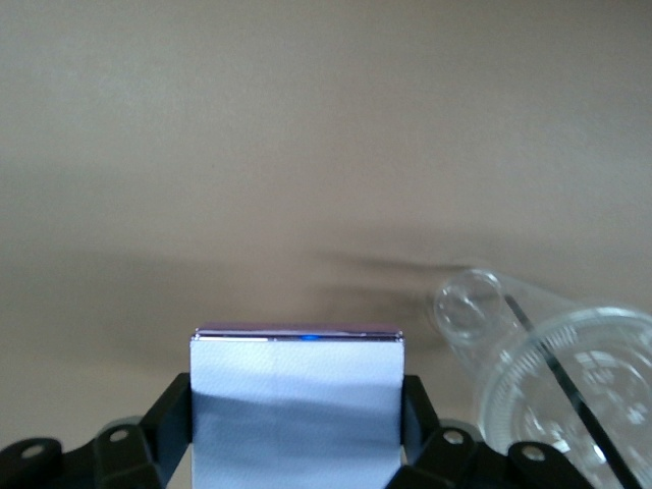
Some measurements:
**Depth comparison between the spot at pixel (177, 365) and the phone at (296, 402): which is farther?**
the spot at pixel (177, 365)

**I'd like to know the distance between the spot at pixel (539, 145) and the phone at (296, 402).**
256 millimetres

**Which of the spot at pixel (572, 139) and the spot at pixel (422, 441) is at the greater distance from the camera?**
the spot at pixel (572, 139)

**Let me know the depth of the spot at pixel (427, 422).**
117 millimetres

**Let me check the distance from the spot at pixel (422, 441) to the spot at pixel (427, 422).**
6 millimetres

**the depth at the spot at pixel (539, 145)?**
285 millimetres

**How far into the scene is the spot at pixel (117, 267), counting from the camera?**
294 millimetres

